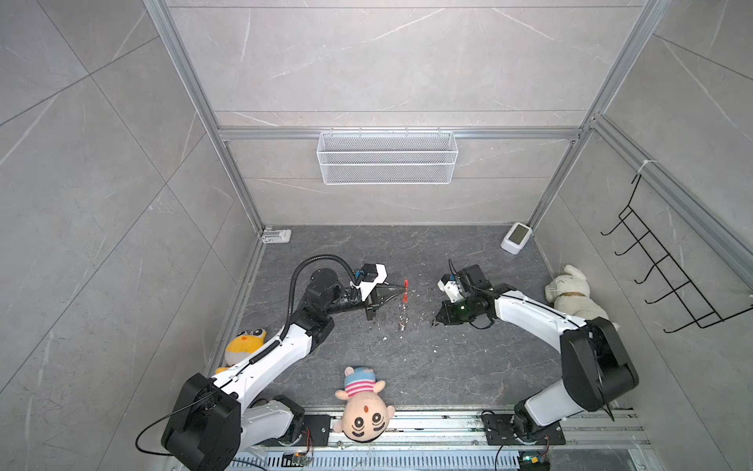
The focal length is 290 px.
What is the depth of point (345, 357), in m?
0.877
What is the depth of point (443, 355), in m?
0.882
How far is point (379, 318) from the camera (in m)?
0.960
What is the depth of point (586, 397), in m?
0.455
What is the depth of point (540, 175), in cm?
108.6
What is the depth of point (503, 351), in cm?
89.4
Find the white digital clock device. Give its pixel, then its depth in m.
(519, 234), 1.149 m
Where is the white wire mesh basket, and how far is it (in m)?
(432, 163), 0.899 m
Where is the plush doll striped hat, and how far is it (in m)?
(366, 415), 0.701 m
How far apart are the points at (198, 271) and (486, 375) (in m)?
0.921
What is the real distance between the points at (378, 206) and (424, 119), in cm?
39.3
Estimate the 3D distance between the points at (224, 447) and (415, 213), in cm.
99.9
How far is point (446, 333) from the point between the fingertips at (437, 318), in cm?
7.2
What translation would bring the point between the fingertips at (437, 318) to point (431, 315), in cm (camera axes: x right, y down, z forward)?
-0.5, 0.8, 7.2
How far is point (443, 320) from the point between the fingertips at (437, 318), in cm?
9.3
